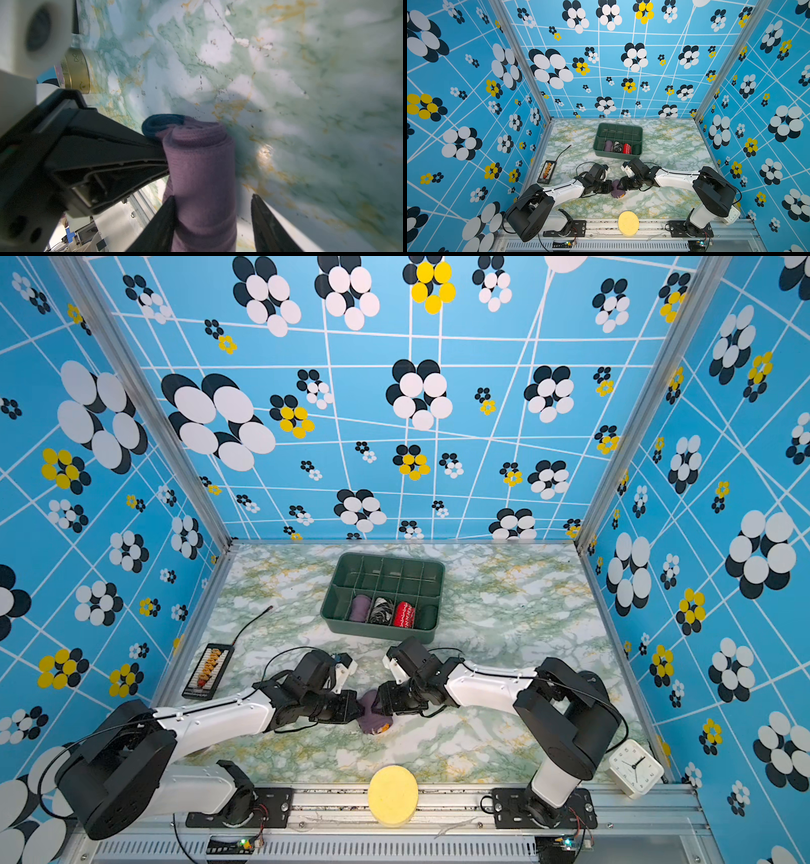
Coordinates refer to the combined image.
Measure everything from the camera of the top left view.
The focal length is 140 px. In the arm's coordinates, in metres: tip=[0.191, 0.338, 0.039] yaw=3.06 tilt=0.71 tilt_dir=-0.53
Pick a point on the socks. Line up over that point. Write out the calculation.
Socks: pixel (200, 166)
Where the gripper would land: (210, 202)
Gap right in the picture: about 0.003 m
Gap up in the picture: about 0.030 m
Picture right, in the arm's axes = (cos(yaw), sin(yaw)) = (cos(3.06), sin(3.06)) = (-0.997, 0.082)
Picture up, in the arm's axes = (-sin(yaw), cos(yaw)) = (-0.082, -0.997)
Move = gap right * picture right + gap up * picture up = 0.003 * (-0.997, 0.082) + 0.030 * (-0.082, -0.997) = (-0.005, -0.030) m
New position = tip + move = (0.191, 0.338) + (-0.005, -0.030) = (0.186, 0.308) m
Distance to move = sqrt((-0.005)^2 + (-0.030)^2) = 0.030 m
Already lined up (within 0.02 m)? 0.030 >= 0.02, so no
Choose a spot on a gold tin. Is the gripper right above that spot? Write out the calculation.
Gold tin: pixel (76, 70)
Where the gripper would land: (210, 202)
Gap right in the picture: about -0.361 m
Gap up in the picture: about 0.116 m
Picture right, in the arm's axes = (cos(yaw), sin(yaw)) = (cos(3.06), sin(3.06)) = (-0.997, 0.082)
Picture up, in the arm's axes = (-sin(yaw), cos(yaw)) = (-0.082, -0.997)
Move = gap right * picture right + gap up * picture up = -0.361 * (-0.997, 0.082) + 0.116 * (-0.082, -0.997) = (0.350, -0.145) m
New position = tip + move = (0.191, 0.338) + (0.350, -0.145) = (0.541, 0.193) m
Distance to move = sqrt(0.350^2 + (-0.145)^2) = 0.379 m
Lined up (within 0.02 m)? 0.379 >= 0.02, so no
